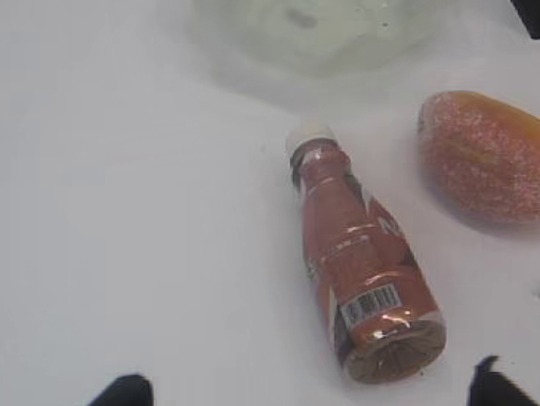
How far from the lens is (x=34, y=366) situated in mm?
389

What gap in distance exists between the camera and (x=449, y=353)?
1.285 ft

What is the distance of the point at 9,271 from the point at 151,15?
0.829ft

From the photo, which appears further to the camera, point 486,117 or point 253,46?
point 253,46

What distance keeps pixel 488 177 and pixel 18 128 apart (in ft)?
1.022

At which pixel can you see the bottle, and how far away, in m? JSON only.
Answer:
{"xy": [364, 260], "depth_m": 0.365}

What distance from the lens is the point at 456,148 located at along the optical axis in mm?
428

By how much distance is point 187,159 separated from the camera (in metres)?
0.487

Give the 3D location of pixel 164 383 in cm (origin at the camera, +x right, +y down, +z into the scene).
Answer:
(-5.5, 9.5, 38.1)

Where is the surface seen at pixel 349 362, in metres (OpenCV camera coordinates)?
(0.039, 0.078, 0.353)

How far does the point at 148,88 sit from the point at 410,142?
0.191 meters

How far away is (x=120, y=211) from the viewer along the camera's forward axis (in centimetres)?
45.8

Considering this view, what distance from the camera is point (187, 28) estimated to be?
1.892ft

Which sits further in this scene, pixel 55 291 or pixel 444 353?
pixel 55 291

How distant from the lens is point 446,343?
396 millimetres

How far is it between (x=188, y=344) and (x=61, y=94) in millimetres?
227

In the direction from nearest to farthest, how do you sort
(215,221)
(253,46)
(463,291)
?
(463,291) < (215,221) < (253,46)

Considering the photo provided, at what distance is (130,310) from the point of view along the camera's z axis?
411 mm
